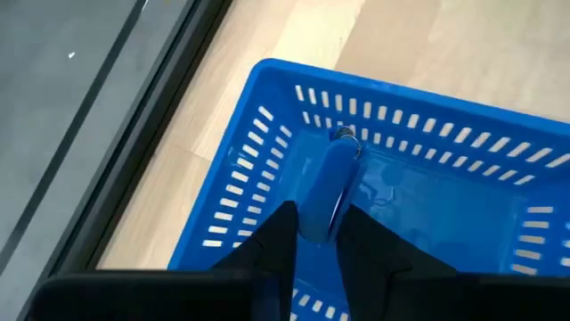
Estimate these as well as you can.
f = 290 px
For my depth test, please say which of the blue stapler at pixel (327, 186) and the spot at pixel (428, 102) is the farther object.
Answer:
That's the spot at pixel (428, 102).
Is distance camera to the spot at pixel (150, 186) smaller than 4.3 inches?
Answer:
No
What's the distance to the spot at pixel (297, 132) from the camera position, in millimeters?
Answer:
176 millimeters, roughly.
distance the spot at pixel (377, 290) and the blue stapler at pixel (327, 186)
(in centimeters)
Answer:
3.6 centimeters or so.
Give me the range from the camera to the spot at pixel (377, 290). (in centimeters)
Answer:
It's roughly 6.5 centimeters from the lens.
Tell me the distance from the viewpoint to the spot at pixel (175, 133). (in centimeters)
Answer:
Looks like 20.8 centimeters.
